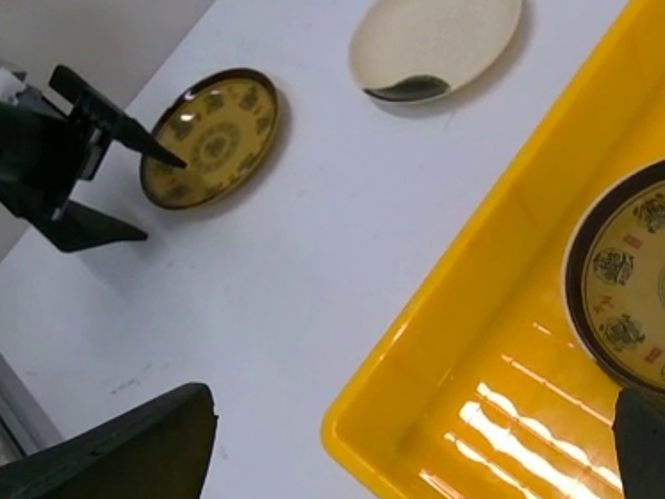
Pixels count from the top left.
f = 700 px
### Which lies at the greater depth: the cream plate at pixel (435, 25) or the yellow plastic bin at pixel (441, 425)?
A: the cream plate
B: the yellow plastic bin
A

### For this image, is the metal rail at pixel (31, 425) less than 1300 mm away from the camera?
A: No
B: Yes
B

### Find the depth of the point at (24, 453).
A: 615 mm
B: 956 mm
A

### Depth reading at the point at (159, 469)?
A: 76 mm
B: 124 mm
B

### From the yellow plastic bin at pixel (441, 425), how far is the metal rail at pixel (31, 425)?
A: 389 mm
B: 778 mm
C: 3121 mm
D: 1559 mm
A

